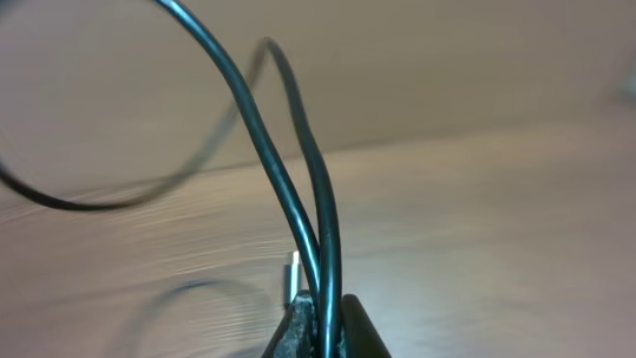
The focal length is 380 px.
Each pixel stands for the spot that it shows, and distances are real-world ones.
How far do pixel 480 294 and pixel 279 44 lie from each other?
371 mm

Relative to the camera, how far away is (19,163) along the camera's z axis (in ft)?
1.833

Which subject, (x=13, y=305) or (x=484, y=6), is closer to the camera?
(x=484, y=6)

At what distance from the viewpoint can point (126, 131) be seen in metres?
0.523

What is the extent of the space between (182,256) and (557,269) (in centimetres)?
47.6

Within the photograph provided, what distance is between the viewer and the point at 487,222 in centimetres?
48.7

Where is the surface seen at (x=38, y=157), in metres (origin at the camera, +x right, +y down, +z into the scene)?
(-0.390, -0.030, 0.550)

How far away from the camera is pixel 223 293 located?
489 mm

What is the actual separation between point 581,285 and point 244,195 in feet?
1.462

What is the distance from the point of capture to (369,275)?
474mm

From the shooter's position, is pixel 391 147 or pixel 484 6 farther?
pixel 391 147

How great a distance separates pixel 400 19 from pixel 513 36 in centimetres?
14.5

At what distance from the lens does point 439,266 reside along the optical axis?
466mm

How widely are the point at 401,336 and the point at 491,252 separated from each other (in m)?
0.153

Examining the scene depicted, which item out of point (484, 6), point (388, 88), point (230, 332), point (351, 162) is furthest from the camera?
point (351, 162)

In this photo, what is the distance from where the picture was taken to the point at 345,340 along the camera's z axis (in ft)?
0.228

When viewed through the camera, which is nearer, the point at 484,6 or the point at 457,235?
the point at 484,6

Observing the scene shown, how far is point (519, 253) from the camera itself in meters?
0.460

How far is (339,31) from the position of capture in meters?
0.421

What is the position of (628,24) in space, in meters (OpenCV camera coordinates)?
(0.374, -0.186, 0.435)

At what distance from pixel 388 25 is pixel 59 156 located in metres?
0.481

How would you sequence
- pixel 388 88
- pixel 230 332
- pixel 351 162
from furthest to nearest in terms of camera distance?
pixel 351 162 → pixel 388 88 → pixel 230 332

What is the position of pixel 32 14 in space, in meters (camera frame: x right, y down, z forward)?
(-0.279, -0.161, 0.383)
